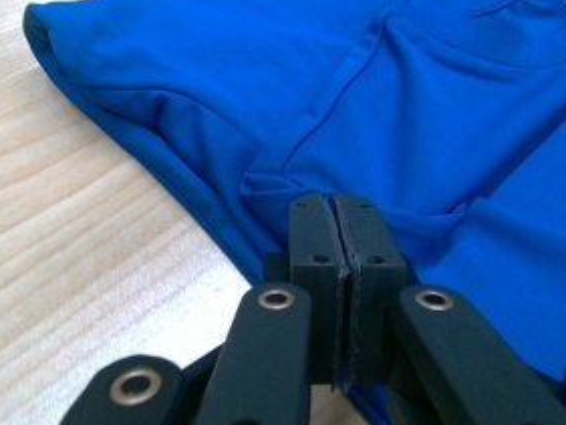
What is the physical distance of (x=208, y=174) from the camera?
11.5 cm

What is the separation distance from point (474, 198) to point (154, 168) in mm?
92

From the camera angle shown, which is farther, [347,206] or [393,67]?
[393,67]

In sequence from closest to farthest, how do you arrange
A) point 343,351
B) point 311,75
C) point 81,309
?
point 343,351 < point 81,309 < point 311,75

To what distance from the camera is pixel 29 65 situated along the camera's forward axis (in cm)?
15.6

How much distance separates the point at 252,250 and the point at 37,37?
0.372ft

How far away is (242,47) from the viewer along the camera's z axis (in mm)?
159

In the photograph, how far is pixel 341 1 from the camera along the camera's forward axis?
0.176m

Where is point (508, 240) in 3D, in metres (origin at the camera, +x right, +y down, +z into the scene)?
(0.054, 0.007, 0.102)

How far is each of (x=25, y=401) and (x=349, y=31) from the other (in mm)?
155

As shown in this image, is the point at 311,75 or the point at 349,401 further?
the point at 311,75

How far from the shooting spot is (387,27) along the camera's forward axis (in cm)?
16.5

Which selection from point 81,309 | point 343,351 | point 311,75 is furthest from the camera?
point 311,75

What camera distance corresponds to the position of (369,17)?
171mm

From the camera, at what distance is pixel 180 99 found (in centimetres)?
12.4

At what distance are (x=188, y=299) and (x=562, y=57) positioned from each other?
16.0 centimetres

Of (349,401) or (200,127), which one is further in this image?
(200,127)

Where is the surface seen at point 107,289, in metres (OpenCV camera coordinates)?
(-0.045, 0.020, 0.113)

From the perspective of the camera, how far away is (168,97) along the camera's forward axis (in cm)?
12.4

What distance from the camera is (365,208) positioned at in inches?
3.76

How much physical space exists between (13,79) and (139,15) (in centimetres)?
5.0

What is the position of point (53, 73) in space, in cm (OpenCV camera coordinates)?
(-7.7, -4.7, 14.6)

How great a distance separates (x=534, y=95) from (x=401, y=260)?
0.344 ft
